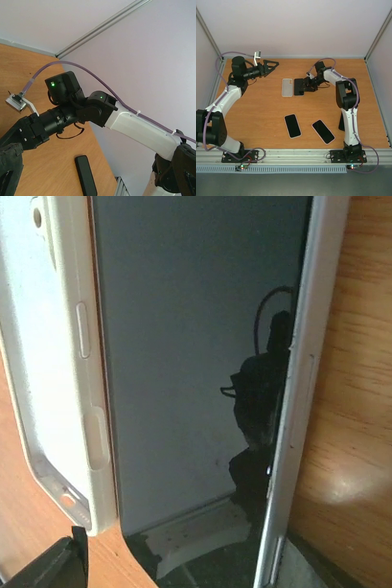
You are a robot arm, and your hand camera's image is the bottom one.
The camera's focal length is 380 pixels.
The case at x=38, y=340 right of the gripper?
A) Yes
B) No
B
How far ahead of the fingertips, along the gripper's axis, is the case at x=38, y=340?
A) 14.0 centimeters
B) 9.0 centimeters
B
